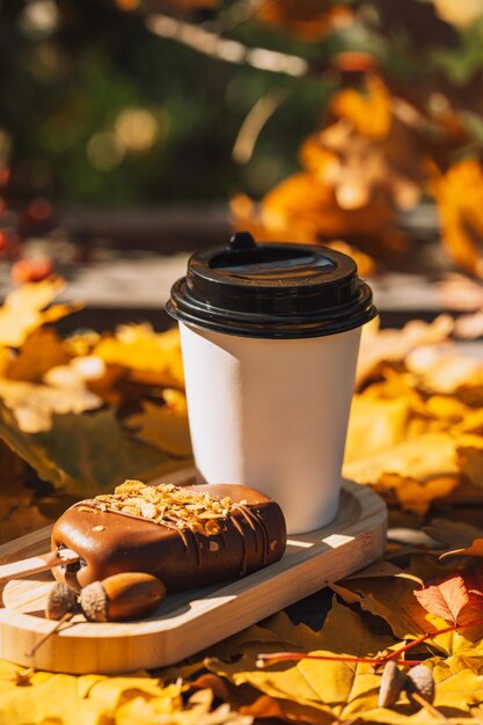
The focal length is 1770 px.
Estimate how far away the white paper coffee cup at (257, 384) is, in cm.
72.8
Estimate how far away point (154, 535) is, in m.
0.689
